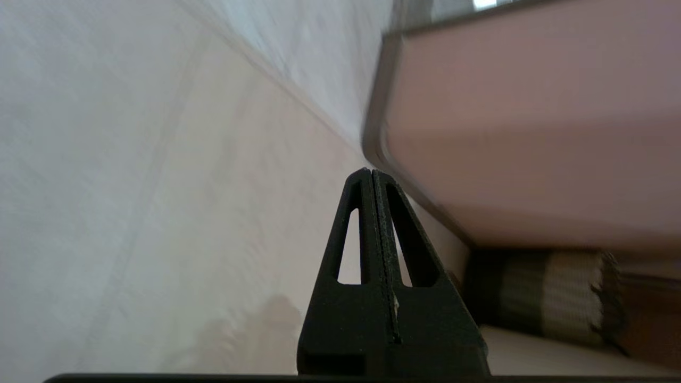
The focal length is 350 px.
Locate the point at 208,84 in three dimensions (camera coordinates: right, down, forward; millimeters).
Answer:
(-128, -107, 334)

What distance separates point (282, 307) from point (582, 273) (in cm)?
71.9

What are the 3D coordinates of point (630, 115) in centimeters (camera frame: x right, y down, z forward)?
(31.2, -8.5, 36.7)

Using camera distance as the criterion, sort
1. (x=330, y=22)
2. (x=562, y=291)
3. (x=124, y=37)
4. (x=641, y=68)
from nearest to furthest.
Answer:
(x=124, y=37)
(x=641, y=68)
(x=330, y=22)
(x=562, y=291)

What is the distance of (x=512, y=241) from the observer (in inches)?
34.22

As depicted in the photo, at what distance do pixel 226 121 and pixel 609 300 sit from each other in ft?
2.981

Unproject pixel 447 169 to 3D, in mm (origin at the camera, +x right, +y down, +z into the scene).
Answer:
(173, -40, 559)

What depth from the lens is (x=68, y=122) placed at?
0.247 m

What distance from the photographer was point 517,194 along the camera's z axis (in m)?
0.598

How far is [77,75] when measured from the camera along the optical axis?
0.819ft

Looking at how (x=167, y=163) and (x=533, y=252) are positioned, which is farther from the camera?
(x=533, y=252)

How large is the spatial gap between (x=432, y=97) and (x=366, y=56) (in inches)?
5.45

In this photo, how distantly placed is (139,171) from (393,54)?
16.85 inches

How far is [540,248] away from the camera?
2.863 feet

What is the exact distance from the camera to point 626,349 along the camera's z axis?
2.624 feet

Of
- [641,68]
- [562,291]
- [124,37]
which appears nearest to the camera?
[124,37]

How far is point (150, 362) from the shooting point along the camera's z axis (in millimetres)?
308

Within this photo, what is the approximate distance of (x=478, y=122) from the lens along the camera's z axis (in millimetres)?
455

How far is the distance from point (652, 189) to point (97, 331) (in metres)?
0.670

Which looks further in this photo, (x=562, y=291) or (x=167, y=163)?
(x=562, y=291)

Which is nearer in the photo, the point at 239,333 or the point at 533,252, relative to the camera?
the point at 239,333

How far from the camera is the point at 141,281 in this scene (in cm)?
29.4

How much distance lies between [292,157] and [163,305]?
217 millimetres
